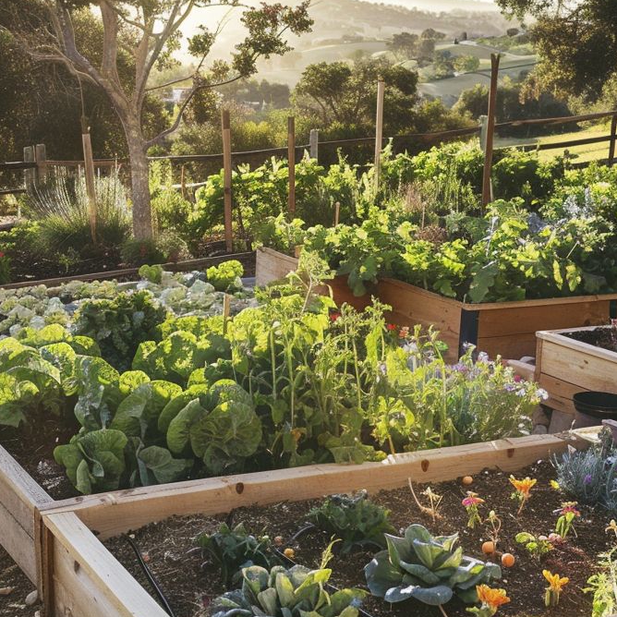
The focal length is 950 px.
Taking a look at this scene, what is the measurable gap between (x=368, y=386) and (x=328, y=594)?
5.68 feet

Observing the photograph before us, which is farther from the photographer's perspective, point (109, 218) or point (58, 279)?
point (109, 218)

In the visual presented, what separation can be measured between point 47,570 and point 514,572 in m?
1.43

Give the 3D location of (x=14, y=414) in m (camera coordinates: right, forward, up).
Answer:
(-1.15, 3.72, -0.41)

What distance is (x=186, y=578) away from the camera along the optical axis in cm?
268

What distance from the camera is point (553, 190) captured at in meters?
10.0

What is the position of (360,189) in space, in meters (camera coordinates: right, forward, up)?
(0.50, 9.24, 1.15)

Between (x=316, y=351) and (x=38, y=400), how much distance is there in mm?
1134

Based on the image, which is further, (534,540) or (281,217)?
(281,217)

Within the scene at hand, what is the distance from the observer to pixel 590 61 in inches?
867

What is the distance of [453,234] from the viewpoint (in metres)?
7.64

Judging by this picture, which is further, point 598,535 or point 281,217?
point 281,217

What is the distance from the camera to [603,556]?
2776 mm

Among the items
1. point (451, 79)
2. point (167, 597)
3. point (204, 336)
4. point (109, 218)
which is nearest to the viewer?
point (167, 597)

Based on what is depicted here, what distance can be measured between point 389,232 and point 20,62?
1538 cm

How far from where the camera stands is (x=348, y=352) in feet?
11.9

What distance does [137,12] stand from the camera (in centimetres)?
1080

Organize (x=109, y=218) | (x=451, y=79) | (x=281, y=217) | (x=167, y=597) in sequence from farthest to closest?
(x=451, y=79) > (x=109, y=218) > (x=281, y=217) > (x=167, y=597)

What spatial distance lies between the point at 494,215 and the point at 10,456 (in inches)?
157

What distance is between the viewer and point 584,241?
19.6 feet

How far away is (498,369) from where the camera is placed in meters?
3.86

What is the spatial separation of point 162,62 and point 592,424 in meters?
10.9

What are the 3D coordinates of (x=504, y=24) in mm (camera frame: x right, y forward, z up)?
(5042, 24597, 7297)
